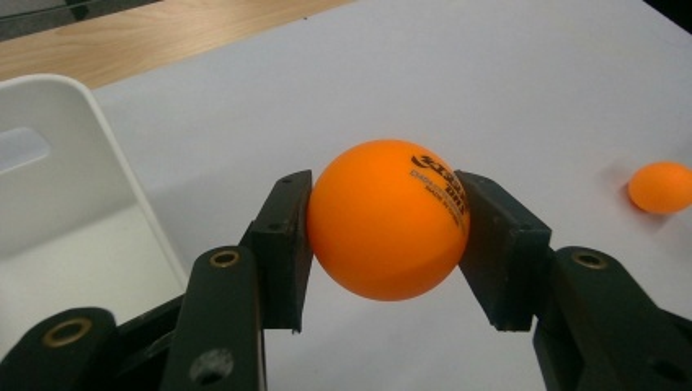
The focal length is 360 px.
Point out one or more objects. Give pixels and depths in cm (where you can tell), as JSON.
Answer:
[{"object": "white bin", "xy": [57, 163], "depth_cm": 17.7}, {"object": "orange ball", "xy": [387, 220]}]

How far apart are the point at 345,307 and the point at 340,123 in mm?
141

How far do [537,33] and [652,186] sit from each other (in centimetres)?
20.0

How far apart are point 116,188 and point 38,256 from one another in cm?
5.8

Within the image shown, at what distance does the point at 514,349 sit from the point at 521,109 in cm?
20.5

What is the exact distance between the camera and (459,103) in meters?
0.309

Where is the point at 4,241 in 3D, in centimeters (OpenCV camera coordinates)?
(-18.3, 2.5, 18.9)

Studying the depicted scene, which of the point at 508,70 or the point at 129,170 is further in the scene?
the point at 508,70

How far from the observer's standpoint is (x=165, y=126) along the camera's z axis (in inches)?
10.23

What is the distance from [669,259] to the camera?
26.6cm

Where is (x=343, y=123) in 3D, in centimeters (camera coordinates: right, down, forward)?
(-0.2, -5.8, 28.1)

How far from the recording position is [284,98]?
28.5 centimetres

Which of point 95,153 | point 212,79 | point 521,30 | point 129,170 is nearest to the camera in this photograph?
point 129,170

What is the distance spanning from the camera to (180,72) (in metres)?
0.283

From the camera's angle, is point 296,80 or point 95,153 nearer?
point 95,153

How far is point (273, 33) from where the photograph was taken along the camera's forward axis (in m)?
0.316

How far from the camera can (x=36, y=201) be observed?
18.5 cm

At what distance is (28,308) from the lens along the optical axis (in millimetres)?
189
